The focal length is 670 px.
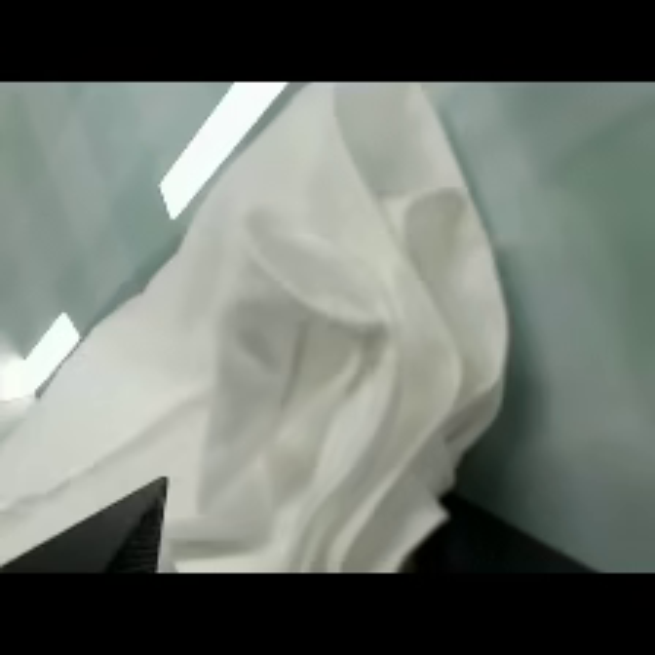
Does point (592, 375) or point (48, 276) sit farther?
point (48, 276)

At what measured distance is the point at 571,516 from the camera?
142mm

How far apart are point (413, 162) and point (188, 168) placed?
0.299ft

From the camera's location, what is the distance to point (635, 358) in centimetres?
12.5

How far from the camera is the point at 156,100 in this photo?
21.9 cm

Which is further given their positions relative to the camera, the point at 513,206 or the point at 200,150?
the point at 200,150

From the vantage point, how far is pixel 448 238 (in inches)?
5.65

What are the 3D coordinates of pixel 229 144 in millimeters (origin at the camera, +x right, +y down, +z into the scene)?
(-16, -64, 197)

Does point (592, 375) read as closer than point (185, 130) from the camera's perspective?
Yes

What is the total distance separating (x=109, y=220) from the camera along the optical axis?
260 millimetres

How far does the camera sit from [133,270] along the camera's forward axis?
25.4cm

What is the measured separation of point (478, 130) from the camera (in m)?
0.138

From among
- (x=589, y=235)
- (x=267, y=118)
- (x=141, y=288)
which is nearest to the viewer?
(x=589, y=235)

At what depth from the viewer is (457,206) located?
0.469 feet

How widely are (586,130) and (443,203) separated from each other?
0.101 feet

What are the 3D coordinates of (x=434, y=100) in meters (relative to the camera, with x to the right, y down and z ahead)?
(0.032, -0.057, 0.145)

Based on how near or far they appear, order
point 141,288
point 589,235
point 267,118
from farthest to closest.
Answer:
point 141,288
point 267,118
point 589,235

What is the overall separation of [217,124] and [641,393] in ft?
0.449

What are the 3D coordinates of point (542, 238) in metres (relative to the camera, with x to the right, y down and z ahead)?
(0.050, -0.025, 0.131)

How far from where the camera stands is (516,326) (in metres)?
0.142

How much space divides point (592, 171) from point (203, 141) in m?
0.120
